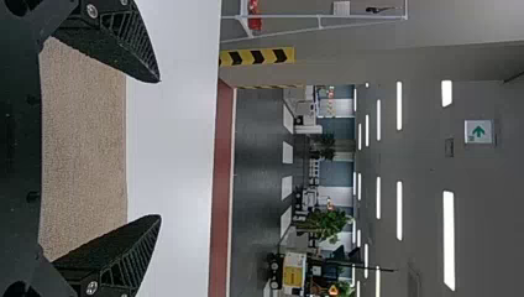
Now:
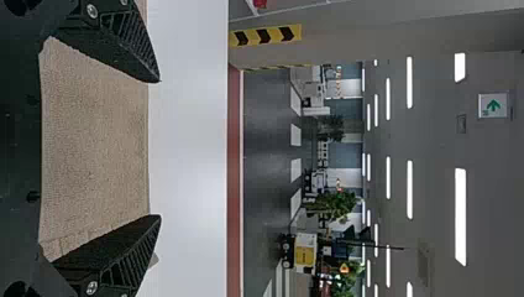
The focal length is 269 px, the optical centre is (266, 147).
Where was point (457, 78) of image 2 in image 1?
[445, 103]
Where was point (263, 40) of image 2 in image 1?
[257, 60]
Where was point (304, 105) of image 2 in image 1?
[296, 123]
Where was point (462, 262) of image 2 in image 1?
[451, 287]
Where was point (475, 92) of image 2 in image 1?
[461, 117]
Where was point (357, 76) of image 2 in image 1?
[349, 96]
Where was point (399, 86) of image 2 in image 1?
[390, 108]
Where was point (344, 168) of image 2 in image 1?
[335, 187]
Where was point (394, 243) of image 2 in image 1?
[384, 264]
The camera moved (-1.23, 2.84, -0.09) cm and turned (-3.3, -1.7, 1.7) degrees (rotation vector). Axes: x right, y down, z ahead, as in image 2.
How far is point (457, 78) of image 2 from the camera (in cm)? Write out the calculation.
Same point in image 1: (445, 103)
Lens distortion: small
With the camera's turn undone = (445, 103) rotated by (3.3, 1.7, -1.7) degrees = (457, 80)
Disparity in y = 80 - 78 = 2 px, too small to triangulate
Depth ~ 354.6 cm
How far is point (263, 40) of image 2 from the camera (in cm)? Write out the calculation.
Same point in image 1: (257, 60)
Lens distortion: small
With the camera's turn undone = (257, 60) rotated by (3.3, 1.7, -1.7) degrees = (262, 43)
Disparity in y = 43 - 40 = 3 px, too small to triangulate
Depth ~ 218.6 cm
